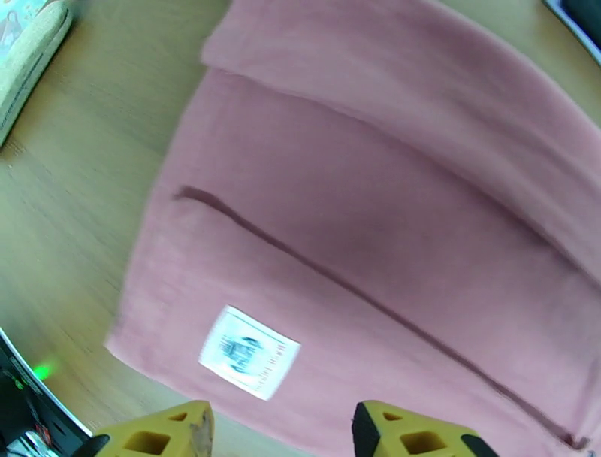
Operator: left or right of the gripper, the white label located at (248, 352)?
Robot: left
Operator: How far is the white label located at (248, 352) from me, looking through this camera? (Unit: centimetres) Just the number.
Robot: 16.6
